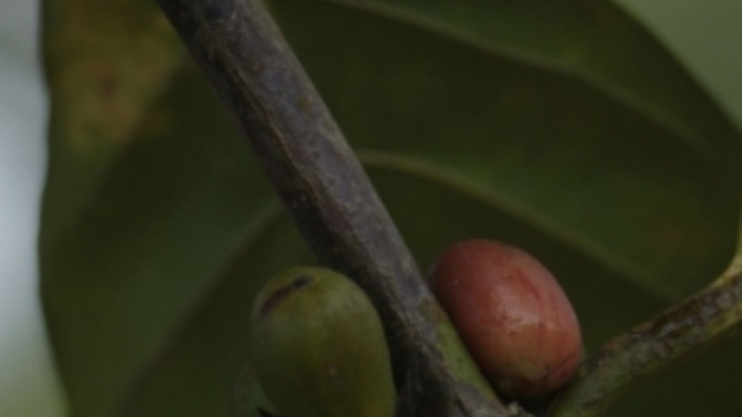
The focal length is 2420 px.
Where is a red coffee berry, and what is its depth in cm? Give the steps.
Pixel: (509, 317)
Edge pixels: (454, 247), (562, 385)
Size in pixels = √((562 − 454)² + (385 − 247)²) = 175 px
Actual size ≈ 1.3 cm
Depth = focal length × actual size / size in pixels = 2420 × 1.3 / 175 = 18.0 cm
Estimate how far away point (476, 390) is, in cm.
17.9
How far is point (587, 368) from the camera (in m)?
0.182
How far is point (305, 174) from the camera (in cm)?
18.0
